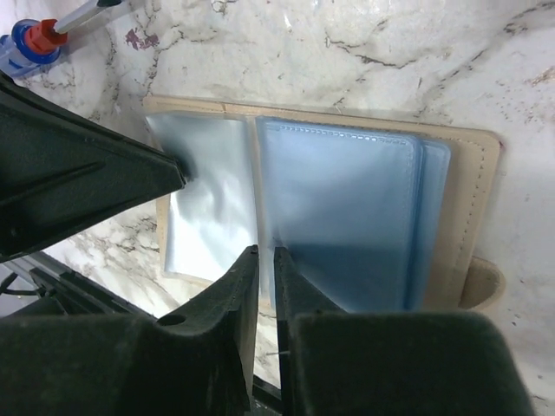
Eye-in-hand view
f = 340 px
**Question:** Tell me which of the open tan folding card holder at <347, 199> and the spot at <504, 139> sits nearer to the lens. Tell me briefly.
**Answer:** The spot at <504, 139> is in front.

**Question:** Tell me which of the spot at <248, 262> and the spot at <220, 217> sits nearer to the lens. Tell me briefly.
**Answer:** The spot at <248, 262> is in front.

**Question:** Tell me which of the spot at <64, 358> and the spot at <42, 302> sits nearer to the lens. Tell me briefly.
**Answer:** The spot at <64, 358> is in front.

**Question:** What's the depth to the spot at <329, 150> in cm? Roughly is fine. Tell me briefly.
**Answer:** Its depth is about 12 cm.

